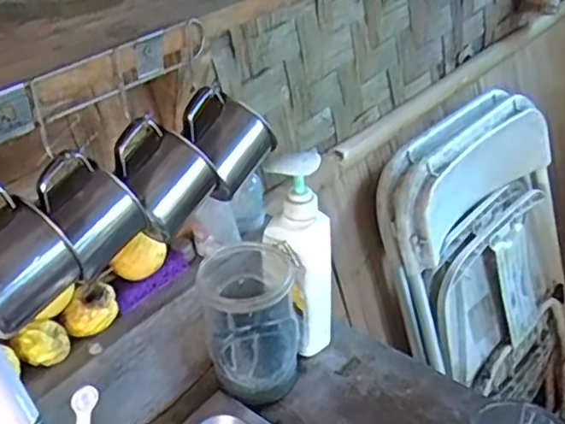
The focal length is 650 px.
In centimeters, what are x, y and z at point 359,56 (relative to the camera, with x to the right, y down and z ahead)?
(11.7, -23.6, 99.1)

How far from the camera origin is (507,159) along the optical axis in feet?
3.83

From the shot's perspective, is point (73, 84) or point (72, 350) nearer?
point (73, 84)

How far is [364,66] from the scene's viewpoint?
39.47 inches

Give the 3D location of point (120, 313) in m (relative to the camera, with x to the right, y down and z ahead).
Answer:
(-0.167, 0.104, 0.661)

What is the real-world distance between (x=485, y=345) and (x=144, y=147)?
0.85m

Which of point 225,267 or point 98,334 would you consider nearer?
point 98,334

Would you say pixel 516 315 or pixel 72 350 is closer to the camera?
pixel 72 350

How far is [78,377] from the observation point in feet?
2.01

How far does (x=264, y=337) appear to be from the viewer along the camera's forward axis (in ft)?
2.17

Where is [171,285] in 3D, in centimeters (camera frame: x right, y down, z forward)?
(-12.1, 8.0, 70.0)

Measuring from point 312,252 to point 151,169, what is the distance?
253mm

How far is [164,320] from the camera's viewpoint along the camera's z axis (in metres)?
0.68

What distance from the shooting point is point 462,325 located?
1.08 m

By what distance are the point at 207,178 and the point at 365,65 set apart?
0.59 meters

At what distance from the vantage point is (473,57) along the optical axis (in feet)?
4.09

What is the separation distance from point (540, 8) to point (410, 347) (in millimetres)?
730

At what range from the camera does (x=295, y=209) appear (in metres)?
0.66

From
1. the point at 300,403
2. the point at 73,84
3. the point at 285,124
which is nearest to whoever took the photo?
the point at 73,84

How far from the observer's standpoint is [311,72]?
2.965ft

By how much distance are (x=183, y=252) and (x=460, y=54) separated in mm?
732

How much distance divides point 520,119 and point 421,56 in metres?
0.20

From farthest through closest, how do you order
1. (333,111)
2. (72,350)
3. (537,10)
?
(537,10) → (333,111) → (72,350)
